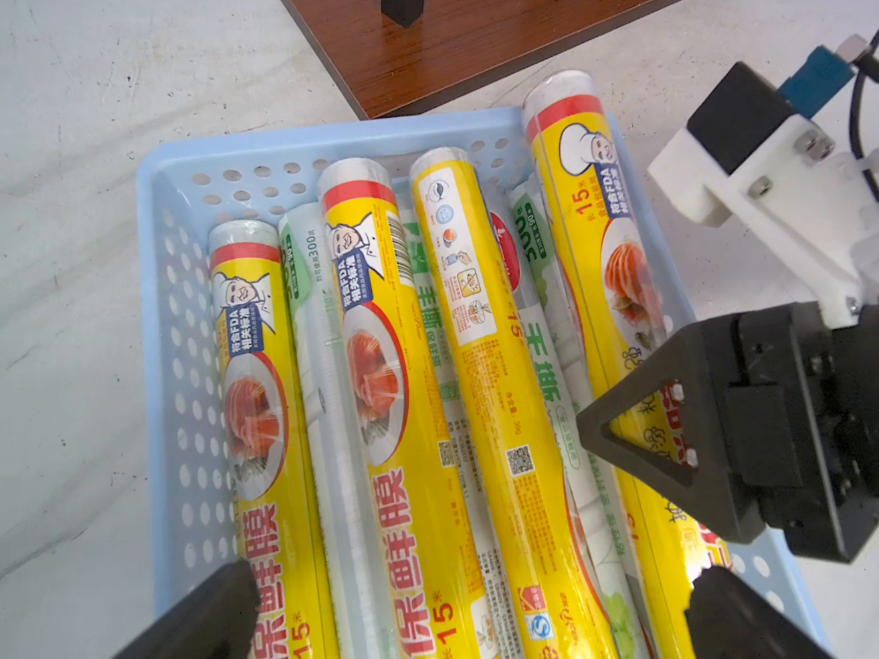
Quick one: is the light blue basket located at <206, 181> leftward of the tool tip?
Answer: yes
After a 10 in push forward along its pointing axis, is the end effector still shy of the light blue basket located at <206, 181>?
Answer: no
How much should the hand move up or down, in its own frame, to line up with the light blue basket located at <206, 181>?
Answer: up by 2.0 in
